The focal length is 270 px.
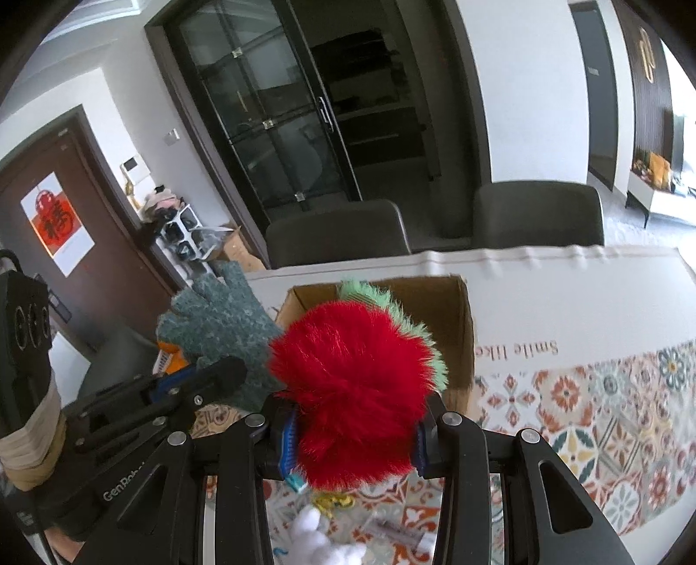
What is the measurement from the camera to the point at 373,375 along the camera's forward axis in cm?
8.7

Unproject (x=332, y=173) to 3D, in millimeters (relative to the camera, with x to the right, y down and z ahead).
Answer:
(-90, -614, 1425)

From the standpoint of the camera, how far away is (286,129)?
1.28 m

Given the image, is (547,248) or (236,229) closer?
(547,248)

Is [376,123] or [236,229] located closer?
[236,229]

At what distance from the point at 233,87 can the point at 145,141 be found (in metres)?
0.79

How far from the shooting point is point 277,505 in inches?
10.78

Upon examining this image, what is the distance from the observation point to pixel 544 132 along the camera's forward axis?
0.86 m

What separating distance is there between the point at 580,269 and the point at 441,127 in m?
1.15

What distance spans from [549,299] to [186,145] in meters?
1.86

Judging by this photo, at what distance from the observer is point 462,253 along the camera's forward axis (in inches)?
21.12

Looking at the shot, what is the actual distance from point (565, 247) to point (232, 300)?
2.189 ft

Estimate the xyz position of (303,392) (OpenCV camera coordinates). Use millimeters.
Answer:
(-16, 38, 87)

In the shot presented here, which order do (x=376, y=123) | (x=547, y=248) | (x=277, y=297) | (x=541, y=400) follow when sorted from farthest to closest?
(x=376, y=123) → (x=277, y=297) → (x=547, y=248) → (x=541, y=400)

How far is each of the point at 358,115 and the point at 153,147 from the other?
2187 mm

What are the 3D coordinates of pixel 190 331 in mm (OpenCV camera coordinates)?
(-104, 31, 154)

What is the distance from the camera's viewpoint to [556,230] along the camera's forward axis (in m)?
0.48

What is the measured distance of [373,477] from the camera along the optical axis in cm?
7.7

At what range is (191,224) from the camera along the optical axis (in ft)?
5.33

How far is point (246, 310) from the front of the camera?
17.0 cm

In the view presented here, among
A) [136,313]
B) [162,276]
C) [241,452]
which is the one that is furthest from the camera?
[162,276]

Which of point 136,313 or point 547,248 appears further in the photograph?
point 136,313

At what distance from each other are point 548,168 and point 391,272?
1142 mm
